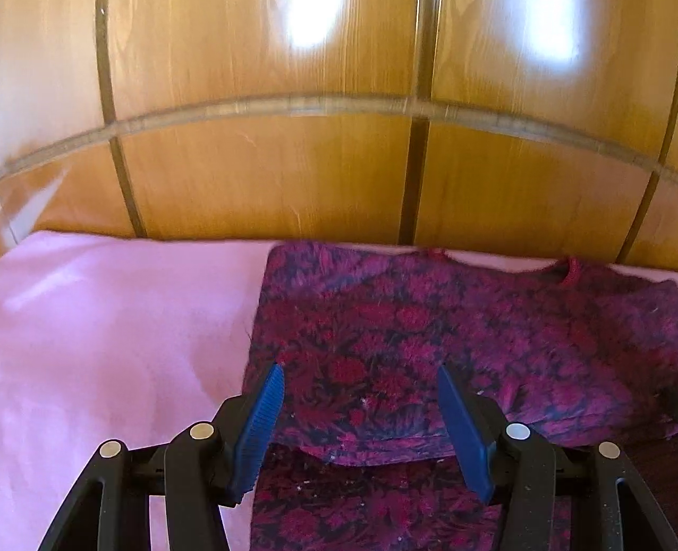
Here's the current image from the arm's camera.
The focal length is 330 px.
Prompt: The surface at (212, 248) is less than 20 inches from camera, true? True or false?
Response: True

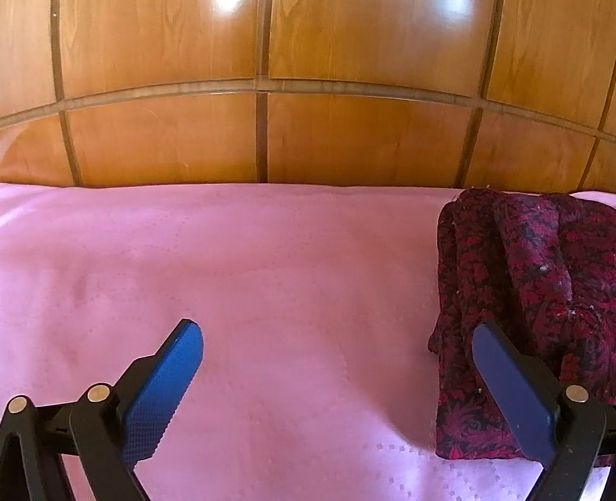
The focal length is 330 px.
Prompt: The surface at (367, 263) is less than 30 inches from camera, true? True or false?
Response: True

